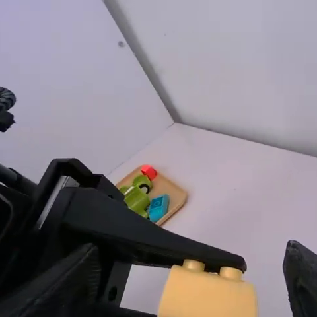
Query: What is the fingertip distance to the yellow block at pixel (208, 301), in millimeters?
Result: 16 mm
